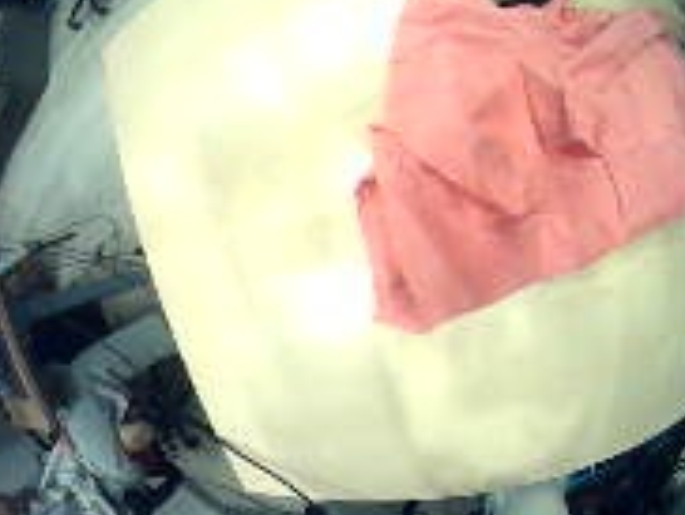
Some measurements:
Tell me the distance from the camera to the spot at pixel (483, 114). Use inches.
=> 6.8 inches
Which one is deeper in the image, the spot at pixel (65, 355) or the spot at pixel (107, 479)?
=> the spot at pixel (65, 355)
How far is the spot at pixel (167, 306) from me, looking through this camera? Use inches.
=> 12.5 inches
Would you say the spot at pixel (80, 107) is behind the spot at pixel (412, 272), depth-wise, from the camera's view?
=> yep
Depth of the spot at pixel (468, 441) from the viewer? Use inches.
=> 10.2 inches
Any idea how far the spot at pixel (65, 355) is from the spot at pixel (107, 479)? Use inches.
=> 33.7 inches
